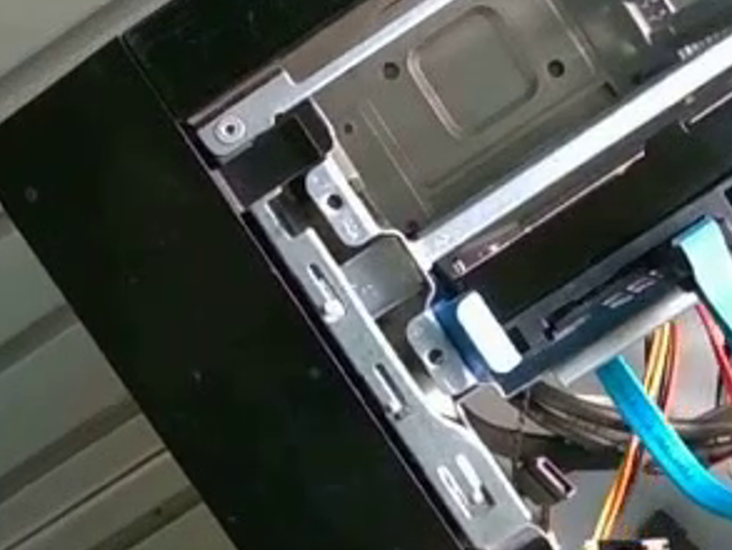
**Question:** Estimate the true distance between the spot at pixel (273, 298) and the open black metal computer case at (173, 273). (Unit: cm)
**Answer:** roughly 1.9 cm

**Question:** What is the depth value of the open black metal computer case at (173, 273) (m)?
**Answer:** roughly 0.177 m

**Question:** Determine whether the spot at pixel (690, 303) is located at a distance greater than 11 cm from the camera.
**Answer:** yes

